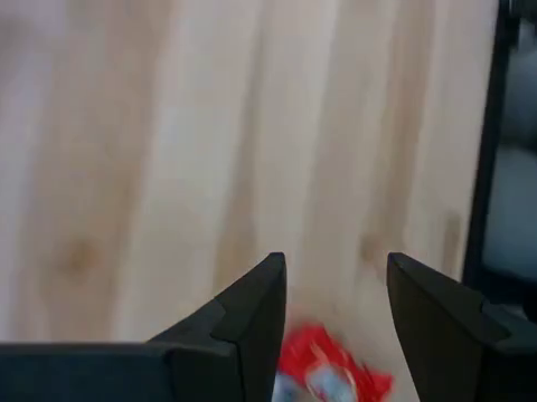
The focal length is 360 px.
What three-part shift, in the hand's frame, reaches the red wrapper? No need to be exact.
0.01m left, then 0.09m down, then 0.06m forward
